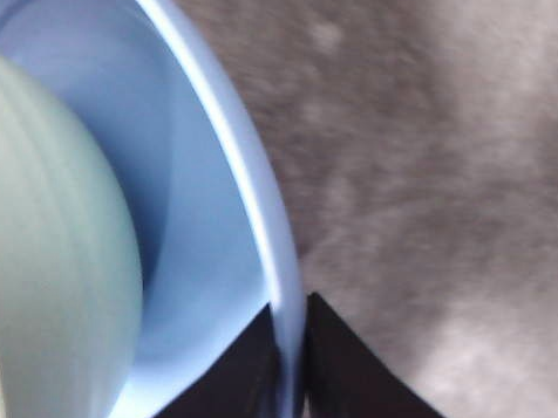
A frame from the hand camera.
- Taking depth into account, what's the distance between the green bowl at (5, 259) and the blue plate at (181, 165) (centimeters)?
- My estimate is 4.9 centimeters.
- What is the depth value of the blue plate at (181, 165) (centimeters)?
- It's roughly 13.0 centimeters from the lens.
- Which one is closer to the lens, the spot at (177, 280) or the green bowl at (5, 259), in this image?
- The green bowl at (5, 259) is nearer.
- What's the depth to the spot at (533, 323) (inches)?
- Close to 4.6 inches.
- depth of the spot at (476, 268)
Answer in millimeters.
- Depth: 122 millimeters.
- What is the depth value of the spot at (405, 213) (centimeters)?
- That's 12.9 centimeters.
